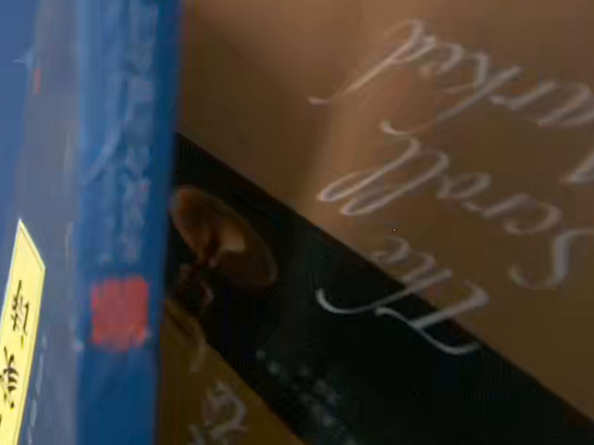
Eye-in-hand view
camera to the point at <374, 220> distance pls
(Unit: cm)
13 cm
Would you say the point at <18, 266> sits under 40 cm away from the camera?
yes
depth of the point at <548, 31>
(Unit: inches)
5 in
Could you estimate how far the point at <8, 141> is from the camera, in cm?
20 cm
